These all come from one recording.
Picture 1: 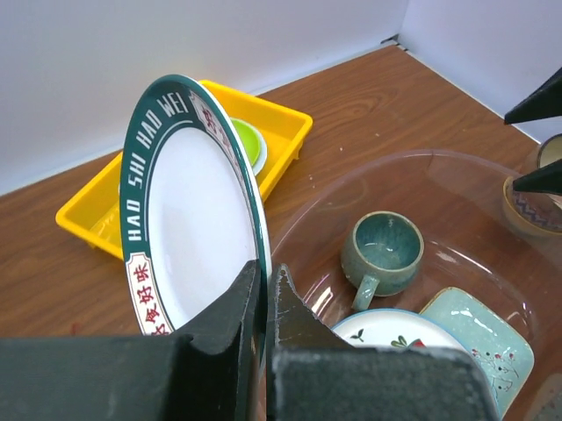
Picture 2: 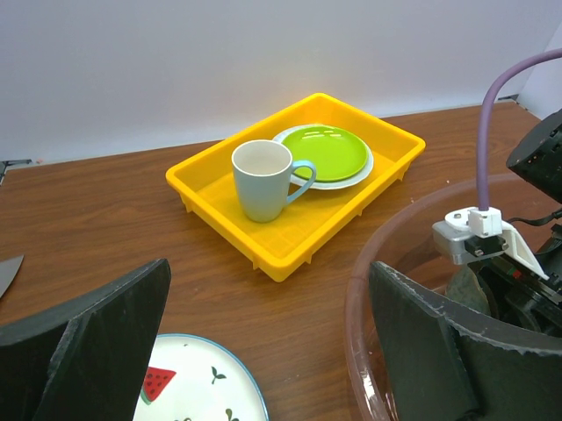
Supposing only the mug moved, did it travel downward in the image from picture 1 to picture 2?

no

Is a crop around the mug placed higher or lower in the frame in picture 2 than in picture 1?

higher

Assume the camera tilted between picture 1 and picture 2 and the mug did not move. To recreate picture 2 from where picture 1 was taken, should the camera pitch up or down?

down

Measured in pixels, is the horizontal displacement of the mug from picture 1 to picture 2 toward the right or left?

left

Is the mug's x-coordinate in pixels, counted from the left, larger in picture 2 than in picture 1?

no

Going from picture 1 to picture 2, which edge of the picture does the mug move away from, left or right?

right

